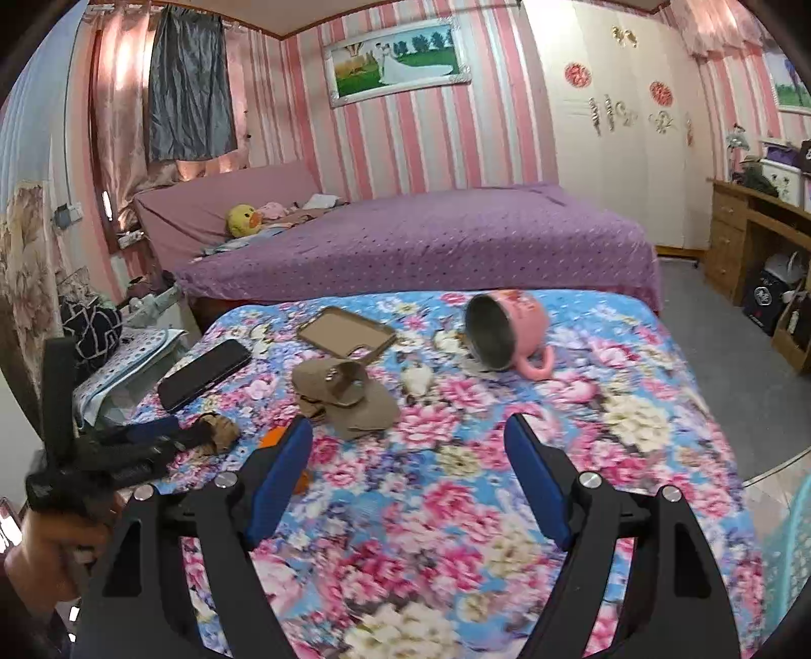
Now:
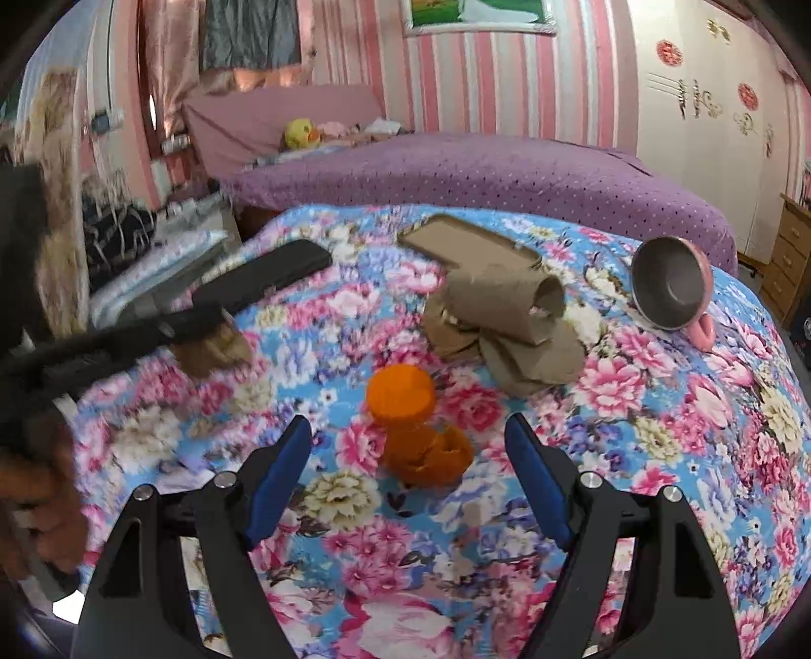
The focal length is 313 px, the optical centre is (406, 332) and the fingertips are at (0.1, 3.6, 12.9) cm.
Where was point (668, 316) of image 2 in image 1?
[494, 361]
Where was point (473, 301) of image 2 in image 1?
[303, 385]
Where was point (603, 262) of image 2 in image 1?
[454, 323]
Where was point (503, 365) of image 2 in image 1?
[338, 421]
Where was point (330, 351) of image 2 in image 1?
[245, 423]
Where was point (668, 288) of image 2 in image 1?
[493, 337]
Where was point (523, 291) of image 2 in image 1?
[320, 378]
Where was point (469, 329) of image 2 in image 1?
[315, 401]
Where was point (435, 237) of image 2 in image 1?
[322, 328]
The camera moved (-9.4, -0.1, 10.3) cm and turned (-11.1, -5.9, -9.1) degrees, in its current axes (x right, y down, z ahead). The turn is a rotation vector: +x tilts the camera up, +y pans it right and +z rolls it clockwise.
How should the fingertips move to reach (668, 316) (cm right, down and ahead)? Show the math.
Same point in image 1: (494, 361)
Lens distortion: too large to triangulate
Estimated depth ≈ 19.0 cm
Right of the camera ≈ 21.6 cm
Down from the camera ≈ -1.3 cm
From the fingertips = (right, down, depth) - fingertips = (21.6, -1.3, 19.0) - (0.1, 3.6, 12.9) = (21.5, -4.9, 6.1) cm
Would closing now pinch that exact spot? no
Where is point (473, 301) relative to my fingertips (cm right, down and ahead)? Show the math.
Same point in image 1: (303, 385)
Lens distortion: small
With the camera's turn undone = (303, 385) rotated by (11.1, 5.9, 9.1) degrees = (336, 310)
Disparity in x = 336 - 473 = -137 px
Pixels from centre = 336 - 406 = -70 px
Depth = (focal length * move right - pixels from centre * move ahead) / disparity = (313 * (-9.4) - (-70) * 10.3) / (-137) = (-2942.2 - (-721)) / (-137) = -2221.2 / (-137) = 16.2 cm
Right of the camera = (x - centre x) * depth / focal length = (473 - 406) * 16.2 / 313 = 3.5 cm
Down from the camera = (y - centre y) * depth / focal length = (301 - 332) * 16.2 / 313 = -1.6 cm
From the fingertips = (right, down, depth) - fingertips = (3.5, -1.6, 16.2) - (0.1, 3.6, 12.9) = (3.4, -5.2, 3.3) cm
Would closing now pinch that exact spot? no
